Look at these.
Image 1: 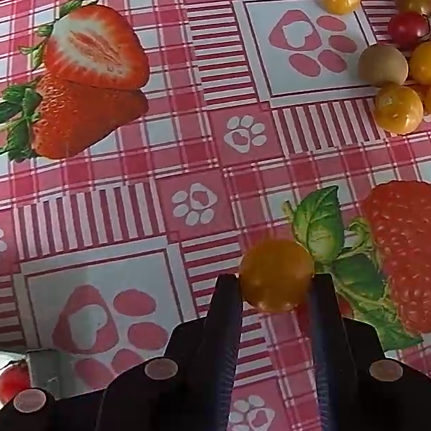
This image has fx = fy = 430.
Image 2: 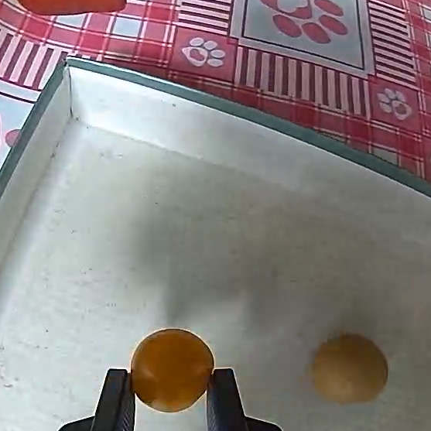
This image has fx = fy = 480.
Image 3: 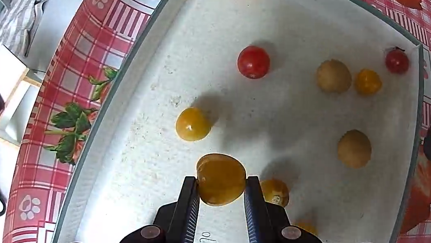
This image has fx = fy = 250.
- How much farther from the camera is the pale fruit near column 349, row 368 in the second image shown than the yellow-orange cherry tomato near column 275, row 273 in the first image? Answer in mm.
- 30 millimeters
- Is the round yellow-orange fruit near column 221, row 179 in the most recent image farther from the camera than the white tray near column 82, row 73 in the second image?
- no
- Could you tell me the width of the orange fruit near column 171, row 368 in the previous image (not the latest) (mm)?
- 20 millimeters
